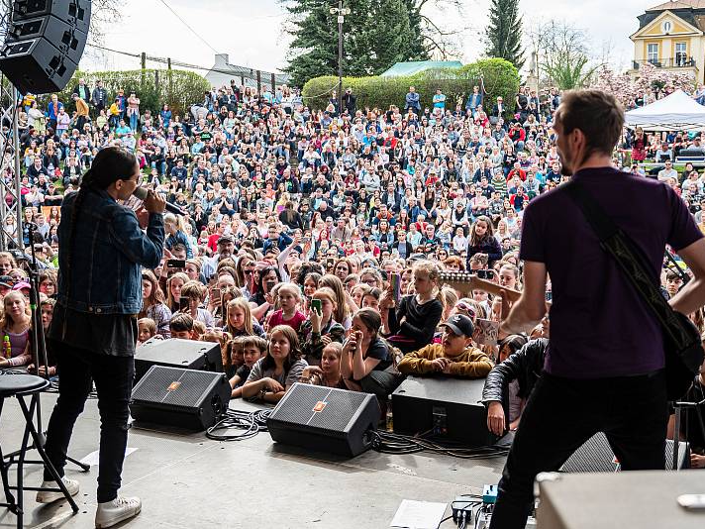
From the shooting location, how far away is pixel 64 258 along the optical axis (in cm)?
304

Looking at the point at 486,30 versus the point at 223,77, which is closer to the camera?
the point at 223,77

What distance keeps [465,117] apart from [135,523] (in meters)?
20.6

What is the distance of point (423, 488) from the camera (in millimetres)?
3585

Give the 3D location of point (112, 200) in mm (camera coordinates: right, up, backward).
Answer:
(-902, 240, -2997)

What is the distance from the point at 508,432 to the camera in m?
4.31

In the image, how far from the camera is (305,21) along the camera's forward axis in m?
32.3

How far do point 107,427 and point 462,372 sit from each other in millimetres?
2067

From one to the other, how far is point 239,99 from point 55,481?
2179cm

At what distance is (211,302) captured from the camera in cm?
732

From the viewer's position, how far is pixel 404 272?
8.02 m

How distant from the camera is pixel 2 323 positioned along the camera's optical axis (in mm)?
6136

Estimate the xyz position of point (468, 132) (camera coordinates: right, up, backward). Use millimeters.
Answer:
(2989, 3396, -20390)

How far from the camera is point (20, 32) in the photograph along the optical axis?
6637mm

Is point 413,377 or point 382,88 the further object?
point 382,88

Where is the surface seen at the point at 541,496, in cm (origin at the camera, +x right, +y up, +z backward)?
(24, -29, -99)

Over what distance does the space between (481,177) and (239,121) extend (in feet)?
25.9

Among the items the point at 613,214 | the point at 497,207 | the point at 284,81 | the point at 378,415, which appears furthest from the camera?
the point at 284,81

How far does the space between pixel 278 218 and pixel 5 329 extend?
984 centimetres

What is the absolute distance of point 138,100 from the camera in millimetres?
22648

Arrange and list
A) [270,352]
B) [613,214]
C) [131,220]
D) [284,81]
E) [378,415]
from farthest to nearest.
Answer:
[284,81]
[270,352]
[378,415]
[131,220]
[613,214]

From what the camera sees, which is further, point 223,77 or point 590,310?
point 223,77

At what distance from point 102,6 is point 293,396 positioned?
55.5 feet
